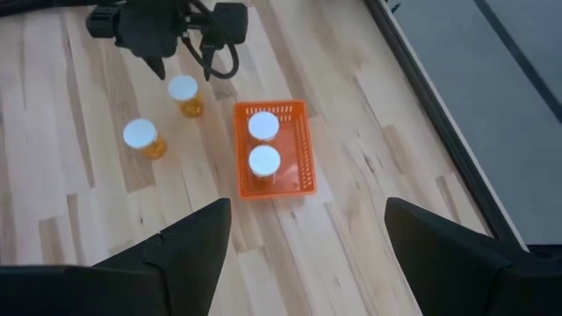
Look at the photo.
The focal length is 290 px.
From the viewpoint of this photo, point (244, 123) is 458 millimeters away.
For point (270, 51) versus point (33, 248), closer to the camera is point (33, 248).
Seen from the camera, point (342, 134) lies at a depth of 501 millimeters.
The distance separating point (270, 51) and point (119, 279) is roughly 548 millimeters.
